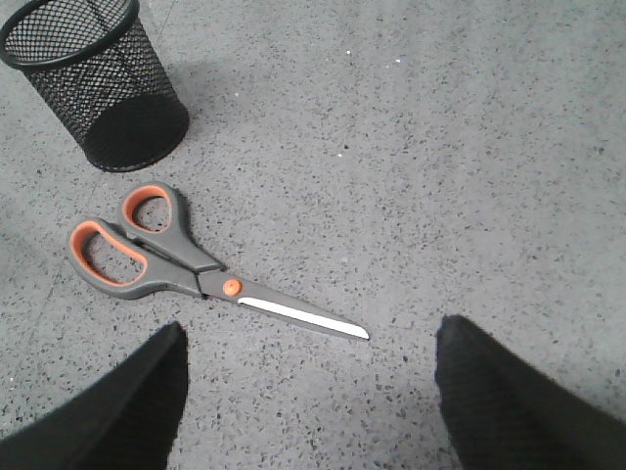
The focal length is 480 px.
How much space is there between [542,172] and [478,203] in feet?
0.144

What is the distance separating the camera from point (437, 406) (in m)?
0.223

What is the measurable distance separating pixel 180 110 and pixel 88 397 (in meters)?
0.311

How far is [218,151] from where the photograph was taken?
348 millimetres

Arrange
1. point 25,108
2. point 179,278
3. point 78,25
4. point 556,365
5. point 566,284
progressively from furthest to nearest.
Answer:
point 25,108 → point 78,25 → point 179,278 → point 566,284 → point 556,365

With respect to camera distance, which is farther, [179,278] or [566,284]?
[179,278]

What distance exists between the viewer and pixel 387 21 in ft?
1.337

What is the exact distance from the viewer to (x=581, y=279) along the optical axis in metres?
0.247

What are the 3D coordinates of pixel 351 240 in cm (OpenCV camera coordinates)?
(2.1, 0.9, 28.4)

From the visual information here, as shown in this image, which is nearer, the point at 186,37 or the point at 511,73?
the point at 511,73

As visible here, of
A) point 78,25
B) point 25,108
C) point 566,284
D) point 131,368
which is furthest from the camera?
point 25,108

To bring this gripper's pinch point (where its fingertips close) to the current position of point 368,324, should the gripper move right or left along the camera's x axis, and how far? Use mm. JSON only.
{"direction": "right", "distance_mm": 26}

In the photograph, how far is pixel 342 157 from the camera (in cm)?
32.4

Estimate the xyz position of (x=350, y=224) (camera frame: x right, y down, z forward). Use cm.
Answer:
(2.1, 0.0, 29.1)

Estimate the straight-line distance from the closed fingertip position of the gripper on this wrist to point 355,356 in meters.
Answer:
0.132

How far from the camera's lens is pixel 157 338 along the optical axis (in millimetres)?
102

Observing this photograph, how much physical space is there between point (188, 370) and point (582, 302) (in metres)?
0.208

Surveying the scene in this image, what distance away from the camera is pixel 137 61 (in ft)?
1.023

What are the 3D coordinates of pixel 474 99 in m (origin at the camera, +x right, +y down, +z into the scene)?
(0.110, -0.087, 0.335)

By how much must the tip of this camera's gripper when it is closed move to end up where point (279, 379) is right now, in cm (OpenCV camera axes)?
(-2.0, 4.6, 12.6)

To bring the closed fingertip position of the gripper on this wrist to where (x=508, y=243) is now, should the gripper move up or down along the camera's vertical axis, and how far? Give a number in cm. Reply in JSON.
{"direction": "up", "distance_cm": 2.2}

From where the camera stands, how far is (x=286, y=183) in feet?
1.046

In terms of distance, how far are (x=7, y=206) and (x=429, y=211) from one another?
0.300 meters

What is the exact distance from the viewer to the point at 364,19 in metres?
0.415

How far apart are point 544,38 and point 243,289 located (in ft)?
0.948

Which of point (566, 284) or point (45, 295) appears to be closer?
point (566, 284)

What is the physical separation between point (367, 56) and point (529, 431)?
353mm
